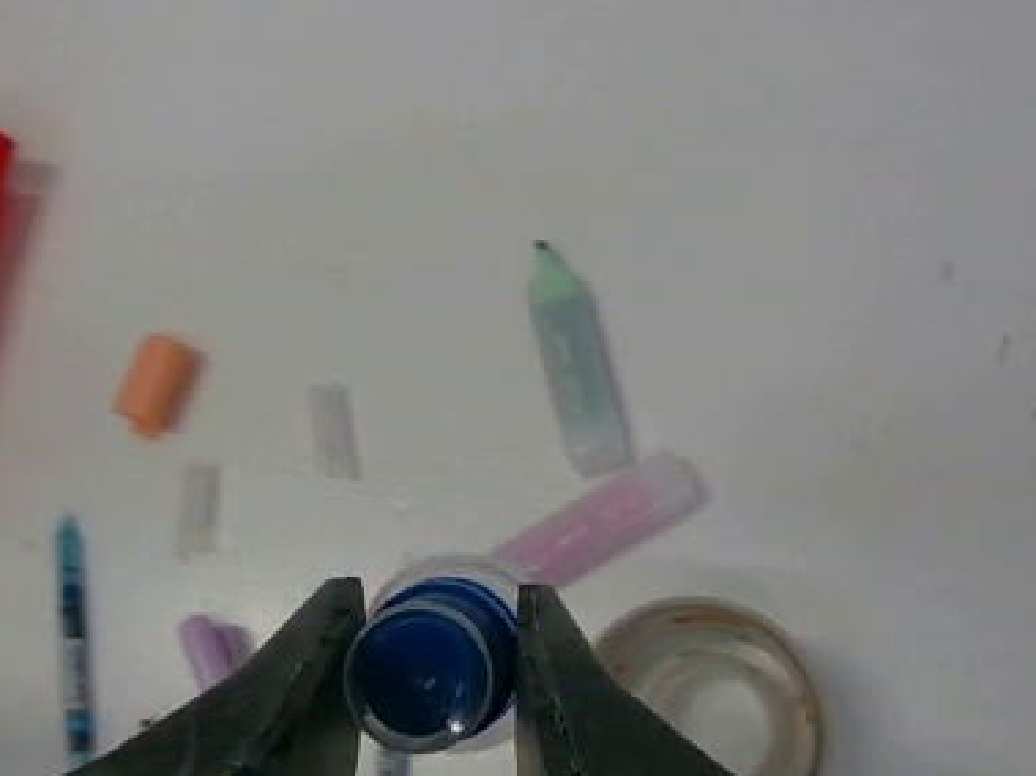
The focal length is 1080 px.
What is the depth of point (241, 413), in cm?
47.9
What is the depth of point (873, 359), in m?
0.411
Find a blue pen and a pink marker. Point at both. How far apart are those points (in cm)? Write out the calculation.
Blue pen: pixel (69, 553), depth ≈ 47.9 cm
Pink marker: pixel (654, 493), depth ≈ 41.2 cm
Offset in the image plane ≈ 25.2 cm
Depth offset = 47.9 - 41.2 = 6.7 cm
Straight-line distance = √(offset in the image plane² + depth offset²) = √(25.2² + 6.7²) = 26.1 cm
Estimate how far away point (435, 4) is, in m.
0.520
